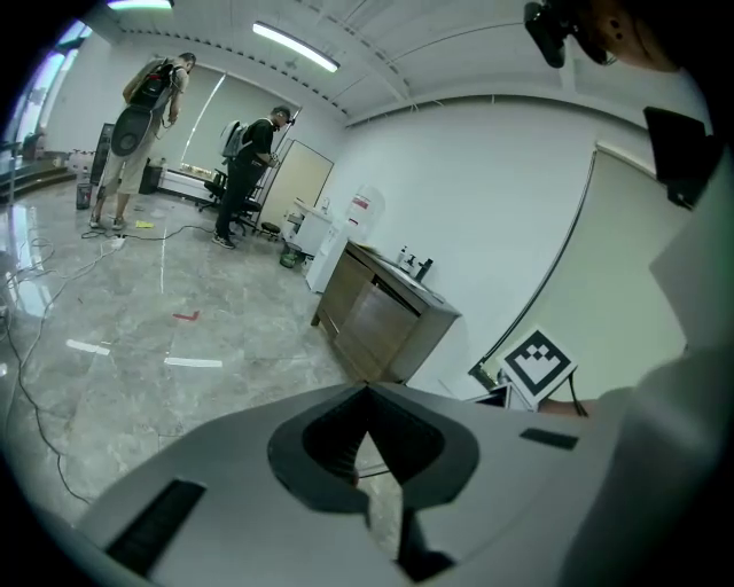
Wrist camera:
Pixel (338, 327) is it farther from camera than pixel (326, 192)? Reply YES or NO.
NO
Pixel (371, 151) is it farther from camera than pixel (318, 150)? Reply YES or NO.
NO
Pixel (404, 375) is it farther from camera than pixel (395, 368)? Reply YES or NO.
YES
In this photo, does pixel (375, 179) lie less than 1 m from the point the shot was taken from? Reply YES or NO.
NO
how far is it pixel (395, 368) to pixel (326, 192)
3.3 m
